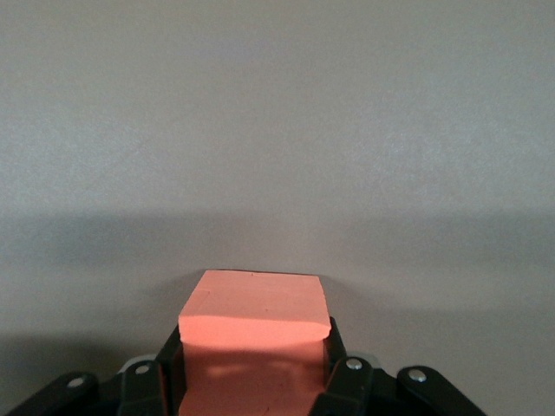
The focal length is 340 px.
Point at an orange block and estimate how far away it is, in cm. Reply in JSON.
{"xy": [253, 328], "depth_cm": 13.2}
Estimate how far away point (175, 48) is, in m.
0.188
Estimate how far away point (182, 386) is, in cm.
13.1
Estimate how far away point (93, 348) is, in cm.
19.5
